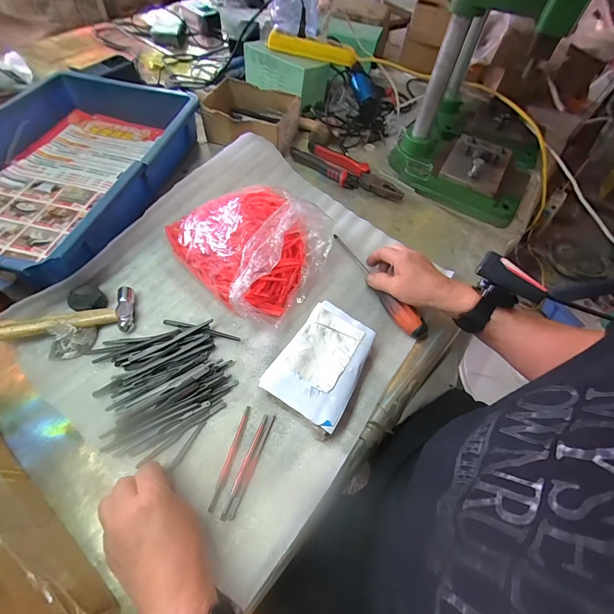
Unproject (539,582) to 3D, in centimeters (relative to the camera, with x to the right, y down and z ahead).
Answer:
(11.1, 13.2, 15.3)

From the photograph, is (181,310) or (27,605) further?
(181,310)

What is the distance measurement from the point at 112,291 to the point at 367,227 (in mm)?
395

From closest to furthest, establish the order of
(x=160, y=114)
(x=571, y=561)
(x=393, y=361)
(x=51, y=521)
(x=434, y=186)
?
(x=571, y=561)
(x=51, y=521)
(x=393, y=361)
(x=434, y=186)
(x=160, y=114)

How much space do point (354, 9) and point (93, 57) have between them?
67.8 cm

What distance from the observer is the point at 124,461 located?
0.329m

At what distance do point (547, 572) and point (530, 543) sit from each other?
1.6cm

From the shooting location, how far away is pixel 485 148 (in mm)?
579

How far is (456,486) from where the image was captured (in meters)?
0.235

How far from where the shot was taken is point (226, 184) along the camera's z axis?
1.822ft

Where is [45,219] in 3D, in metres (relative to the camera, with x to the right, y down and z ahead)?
(-0.411, -0.137, 0.501)

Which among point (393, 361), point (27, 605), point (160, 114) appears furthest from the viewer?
point (160, 114)

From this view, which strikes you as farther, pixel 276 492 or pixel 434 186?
pixel 434 186

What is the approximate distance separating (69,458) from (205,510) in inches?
6.00

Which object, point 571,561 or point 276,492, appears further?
point 276,492

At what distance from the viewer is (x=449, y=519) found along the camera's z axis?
0.218 meters

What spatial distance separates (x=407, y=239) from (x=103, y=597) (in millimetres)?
551

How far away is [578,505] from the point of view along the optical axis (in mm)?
167

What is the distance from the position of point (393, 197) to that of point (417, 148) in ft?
0.465

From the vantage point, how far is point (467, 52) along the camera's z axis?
0.587 m

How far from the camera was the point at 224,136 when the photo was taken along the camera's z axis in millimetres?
618

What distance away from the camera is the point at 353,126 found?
687 mm

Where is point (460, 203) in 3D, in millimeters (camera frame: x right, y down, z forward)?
(280, -189, 581)
